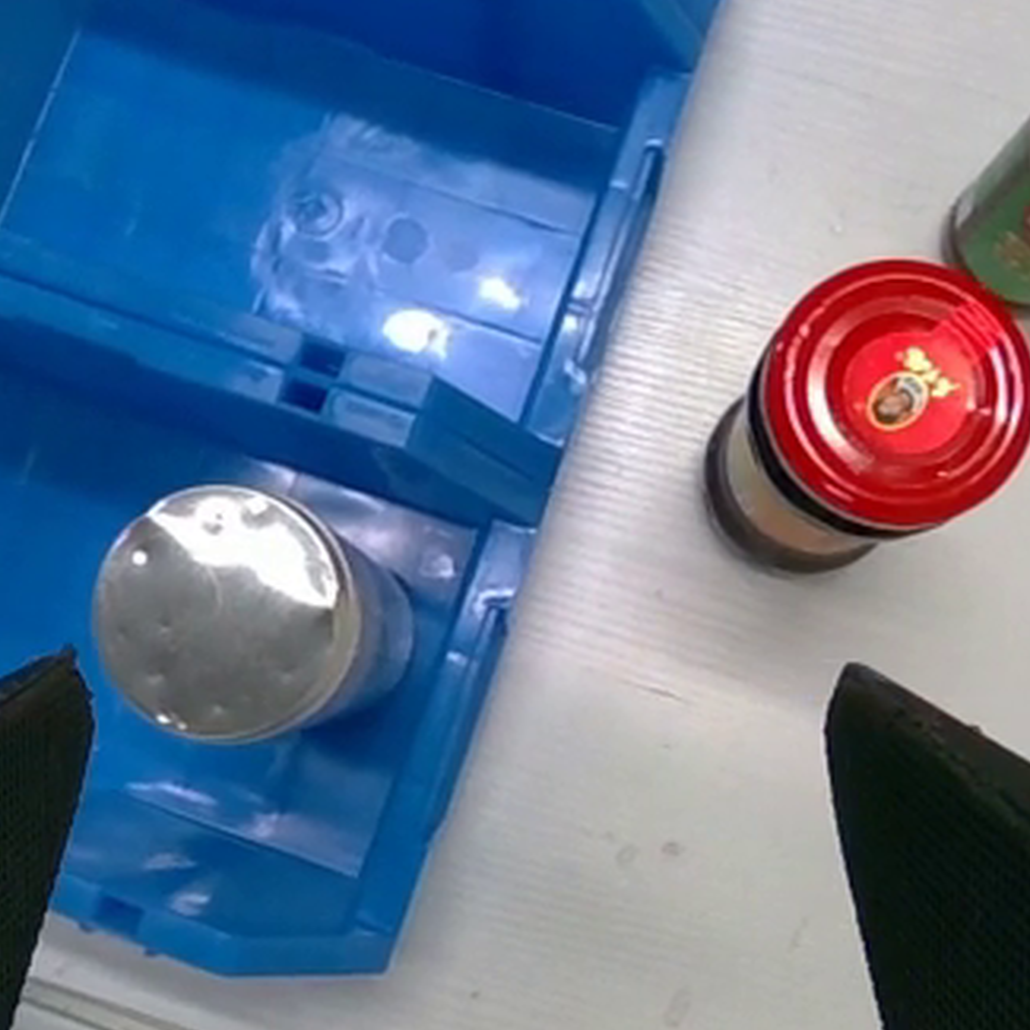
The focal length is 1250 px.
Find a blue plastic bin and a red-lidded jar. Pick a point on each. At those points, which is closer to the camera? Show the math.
Blue plastic bin: at (220, 131), depth ≈ 44.7 cm
Red-lidded jar: at (888, 410), depth ≈ 29.7 cm
Compare the depths: 29.7 < 44.7
Closer to the camera: red-lidded jar
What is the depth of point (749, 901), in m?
0.414
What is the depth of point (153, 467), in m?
0.433
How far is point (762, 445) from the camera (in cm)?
31.0
